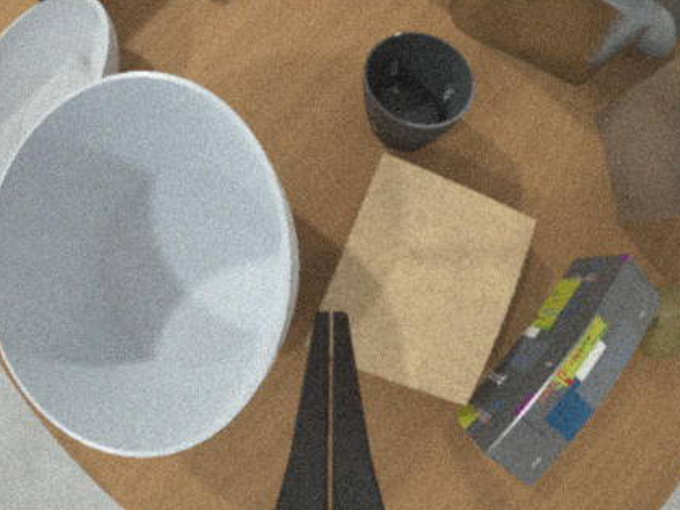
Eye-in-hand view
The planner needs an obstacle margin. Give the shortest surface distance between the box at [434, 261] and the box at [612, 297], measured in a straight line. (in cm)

Approximately 1.2 cm

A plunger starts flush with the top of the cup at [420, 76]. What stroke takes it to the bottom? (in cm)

Approximately 4.1 cm

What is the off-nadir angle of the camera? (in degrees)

Approximately 3 deg

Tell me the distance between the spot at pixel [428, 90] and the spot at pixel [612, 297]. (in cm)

Approximately 13.2 cm

